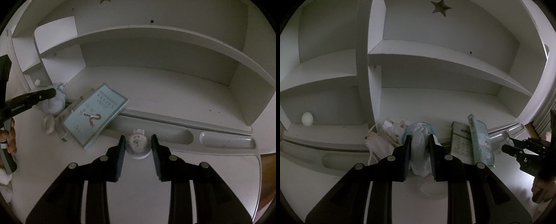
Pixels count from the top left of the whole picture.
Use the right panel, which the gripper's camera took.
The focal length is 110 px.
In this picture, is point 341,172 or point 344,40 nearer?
point 341,172

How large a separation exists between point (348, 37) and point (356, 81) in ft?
0.510

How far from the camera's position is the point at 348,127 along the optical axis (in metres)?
0.152

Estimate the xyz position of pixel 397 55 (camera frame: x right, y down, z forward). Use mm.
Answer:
(-16, -51, 80)

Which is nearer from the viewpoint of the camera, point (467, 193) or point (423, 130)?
point (467, 193)

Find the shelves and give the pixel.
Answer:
(435, 57)

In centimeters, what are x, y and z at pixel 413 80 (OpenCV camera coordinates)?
(-0.8, -8.1, 24.5)

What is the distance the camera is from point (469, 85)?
29.6 centimetres

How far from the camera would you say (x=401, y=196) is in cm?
10.1

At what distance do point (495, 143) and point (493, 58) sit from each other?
0.269m

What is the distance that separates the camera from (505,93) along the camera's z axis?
0.331 metres

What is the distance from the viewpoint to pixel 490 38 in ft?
0.643

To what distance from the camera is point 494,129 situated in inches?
8.29

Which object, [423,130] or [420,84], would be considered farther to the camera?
[420,84]

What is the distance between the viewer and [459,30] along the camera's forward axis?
179mm

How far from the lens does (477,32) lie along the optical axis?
0.184 meters

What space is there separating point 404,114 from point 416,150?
0.101 m
